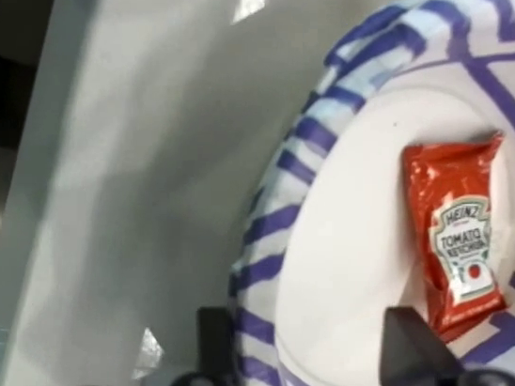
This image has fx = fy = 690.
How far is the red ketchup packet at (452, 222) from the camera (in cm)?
22.5
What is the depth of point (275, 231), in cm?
15.4
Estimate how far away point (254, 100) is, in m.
0.19
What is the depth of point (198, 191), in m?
0.19
